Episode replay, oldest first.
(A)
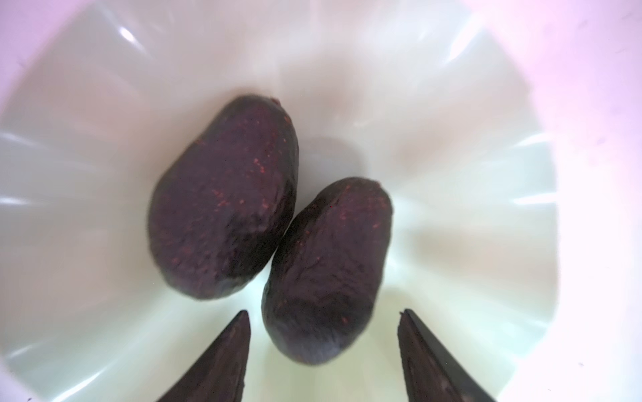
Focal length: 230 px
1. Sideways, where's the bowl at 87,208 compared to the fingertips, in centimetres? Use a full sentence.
For the fingers to line up with the bowl at 87,208, the hand should shift 9.7 cm to the left.
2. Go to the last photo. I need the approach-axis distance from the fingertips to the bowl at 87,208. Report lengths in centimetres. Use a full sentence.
Along the tool axis, the bowl at 87,208 sits beyond the tool tip by 2.1 cm.
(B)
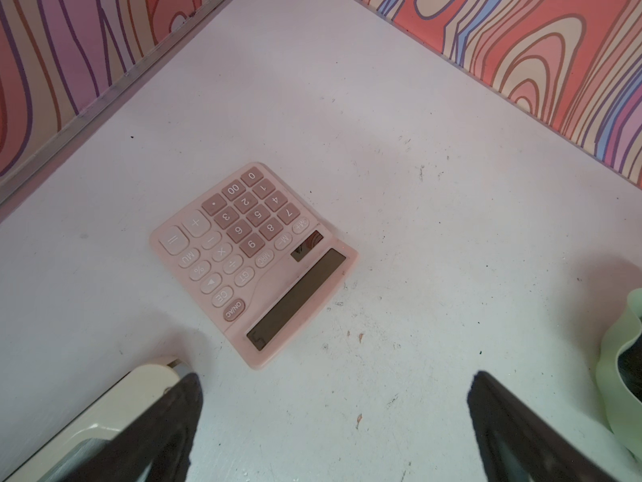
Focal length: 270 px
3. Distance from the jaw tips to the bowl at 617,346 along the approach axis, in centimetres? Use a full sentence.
The approach-axis offset between the TCP and the bowl at 617,346 is 13.0 cm.
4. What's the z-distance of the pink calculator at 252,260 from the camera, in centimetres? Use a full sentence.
Relative to the camera, the pink calculator at 252,260 sits at a depth of 22.9 cm.
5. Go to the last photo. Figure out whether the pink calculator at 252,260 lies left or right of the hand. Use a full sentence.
With respect to the fingers, the pink calculator at 252,260 is located on the left.
